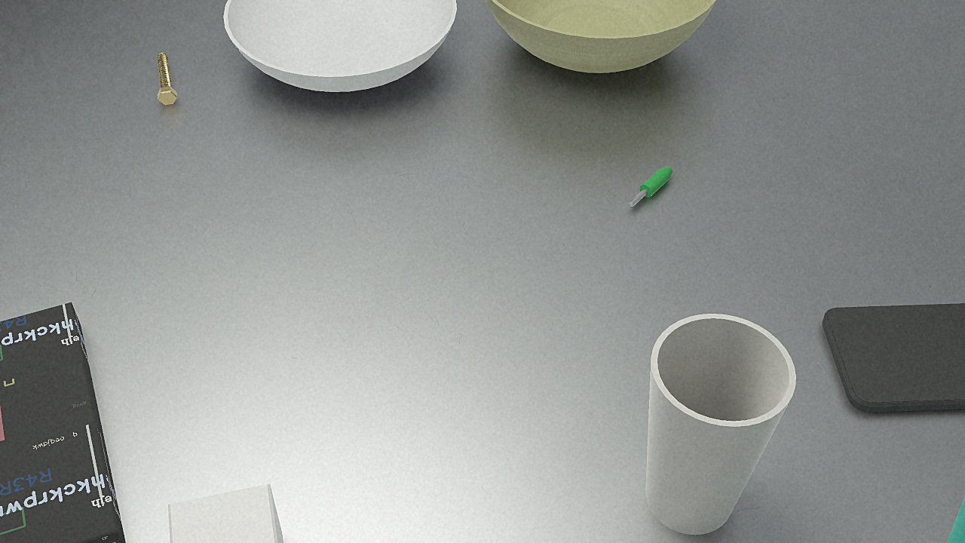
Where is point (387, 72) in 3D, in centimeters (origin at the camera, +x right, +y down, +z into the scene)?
(-6.9, -14.3, 78.2)

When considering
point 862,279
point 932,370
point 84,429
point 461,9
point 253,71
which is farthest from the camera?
point 461,9

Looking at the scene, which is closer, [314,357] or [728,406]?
[728,406]

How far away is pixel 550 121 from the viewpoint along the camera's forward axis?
0.808m

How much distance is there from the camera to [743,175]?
76.7cm

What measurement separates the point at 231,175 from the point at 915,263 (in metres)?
0.466

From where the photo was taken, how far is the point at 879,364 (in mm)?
640

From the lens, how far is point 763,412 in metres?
0.536

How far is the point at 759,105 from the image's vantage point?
822 millimetres

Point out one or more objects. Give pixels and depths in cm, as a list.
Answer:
- bowl [338,38]: 87.3 cm
- cup [717,387]: 55.7 cm

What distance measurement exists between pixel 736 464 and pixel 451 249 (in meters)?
0.268

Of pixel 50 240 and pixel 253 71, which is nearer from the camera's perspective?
pixel 50 240

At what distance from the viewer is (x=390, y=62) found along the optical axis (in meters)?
0.851

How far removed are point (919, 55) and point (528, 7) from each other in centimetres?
31.5

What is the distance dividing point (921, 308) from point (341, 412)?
0.360m

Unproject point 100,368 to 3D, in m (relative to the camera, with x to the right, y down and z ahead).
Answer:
(-0.227, 0.058, 0.646)

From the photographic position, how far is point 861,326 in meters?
0.660

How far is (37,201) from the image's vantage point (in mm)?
745
